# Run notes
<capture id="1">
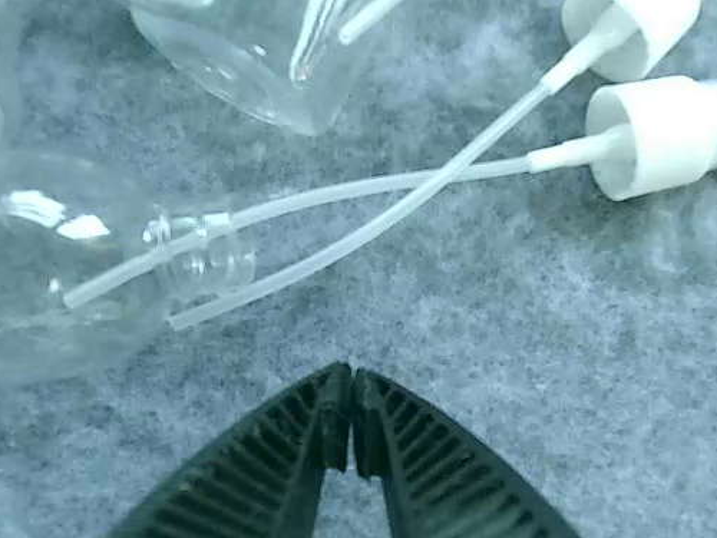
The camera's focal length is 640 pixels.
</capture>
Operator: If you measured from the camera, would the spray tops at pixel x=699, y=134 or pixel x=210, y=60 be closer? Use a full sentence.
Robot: Comparing how far the spray tops at pixel x=699, y=134 and pixel x=210, y=60 are from the camera, the nearer is the spray tops at pixel x=699, y=134.
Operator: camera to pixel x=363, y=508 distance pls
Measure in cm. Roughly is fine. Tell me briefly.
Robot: The image puts pixel x=363, y=508 at a depth of 13 centimetres.
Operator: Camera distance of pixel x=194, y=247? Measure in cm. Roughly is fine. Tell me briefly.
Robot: Looking through the camera, pixel x=194, y=247 is about 14 centimetres away.
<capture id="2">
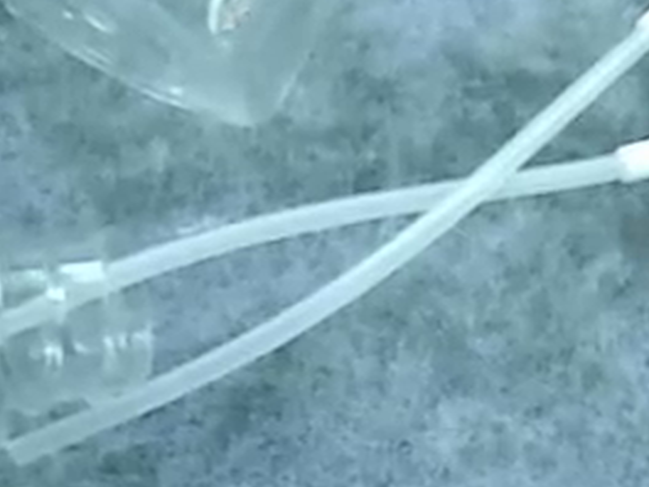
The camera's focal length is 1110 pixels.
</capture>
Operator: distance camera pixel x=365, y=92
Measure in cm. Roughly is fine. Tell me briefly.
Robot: The image puts pixel x=365, y=92 at a depth of 15 centimetres.
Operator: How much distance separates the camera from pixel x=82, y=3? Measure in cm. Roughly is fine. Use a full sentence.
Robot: From the viewpoint of this photo, pixel x=82, y=3 is 15 centimetres away.
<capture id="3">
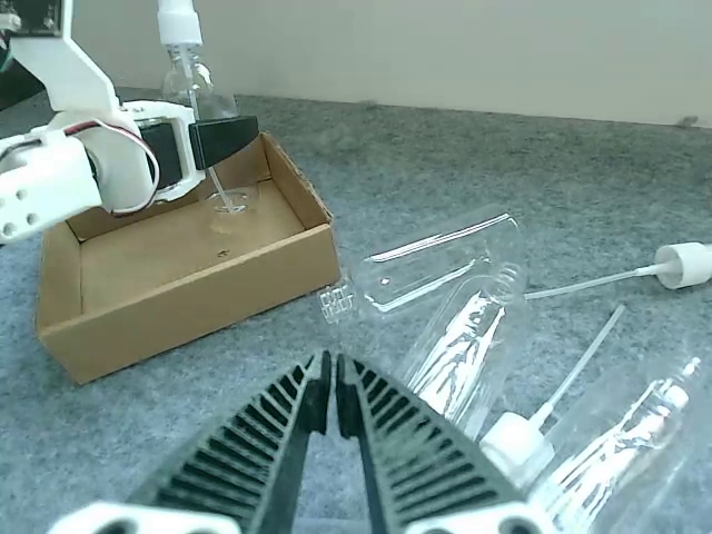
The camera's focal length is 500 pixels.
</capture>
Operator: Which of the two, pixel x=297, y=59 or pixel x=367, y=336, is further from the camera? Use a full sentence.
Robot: Looking at pixel x=297, y=59 and pixel x=367, y=336, the one further back is pixel x=297, y=59.
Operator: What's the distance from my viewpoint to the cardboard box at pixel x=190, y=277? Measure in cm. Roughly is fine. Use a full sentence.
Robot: From the lens, the cardboard box at pixel x=190, y=277 is about 25 centimetres away.
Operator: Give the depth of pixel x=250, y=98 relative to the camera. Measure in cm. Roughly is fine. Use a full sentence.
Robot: Relative to the camera, pixel x=250, y=98 sits at a depth of 54 centimetres.
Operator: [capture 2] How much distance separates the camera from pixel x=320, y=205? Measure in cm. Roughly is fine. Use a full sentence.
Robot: From where the picture was taken, pixel x=320, y=205 is about 14 centimetres away.
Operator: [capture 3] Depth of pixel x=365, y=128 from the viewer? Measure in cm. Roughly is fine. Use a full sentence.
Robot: The estimated depth of pixel x=365, y=128 from the camera is 45 centimetres.
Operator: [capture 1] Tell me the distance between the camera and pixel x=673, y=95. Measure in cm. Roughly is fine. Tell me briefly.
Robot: Pixel x=673, y=95 lies at roughly 12 centimetres from the camera.
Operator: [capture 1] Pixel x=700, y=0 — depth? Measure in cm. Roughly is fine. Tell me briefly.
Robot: Measured from the camera, pixel x=700, y=0 is 13 centimetres away.
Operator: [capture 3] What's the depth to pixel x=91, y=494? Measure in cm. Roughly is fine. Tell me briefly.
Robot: In camera coordinates, pixel x=91, y=494 has a depth of 22 centimetres.
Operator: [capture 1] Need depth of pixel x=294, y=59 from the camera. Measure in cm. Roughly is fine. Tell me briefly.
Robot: The distance between the lens and pixel x=294, y=59 is 15 centimetres.
